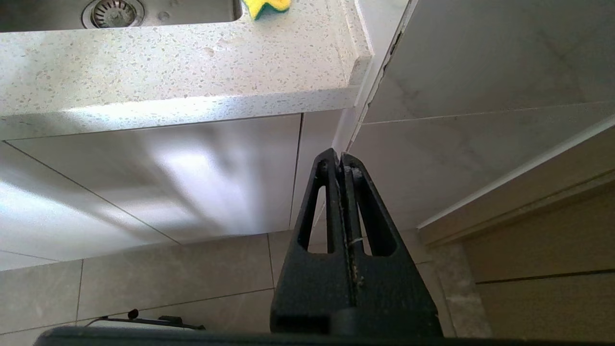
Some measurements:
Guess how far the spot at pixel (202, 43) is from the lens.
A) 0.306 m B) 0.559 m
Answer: A) 0.306 m
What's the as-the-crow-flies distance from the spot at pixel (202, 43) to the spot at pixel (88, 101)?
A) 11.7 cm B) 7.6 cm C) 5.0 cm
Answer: A) 11.7 cm
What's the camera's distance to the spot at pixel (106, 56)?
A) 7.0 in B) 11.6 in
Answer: B) 11.6 in
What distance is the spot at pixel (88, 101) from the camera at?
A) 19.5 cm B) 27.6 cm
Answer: B) 27.6 cm
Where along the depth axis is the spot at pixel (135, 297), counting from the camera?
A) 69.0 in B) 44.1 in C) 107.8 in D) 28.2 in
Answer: B) 44.1 in
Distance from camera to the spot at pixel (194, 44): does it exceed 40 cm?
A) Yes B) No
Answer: B) No
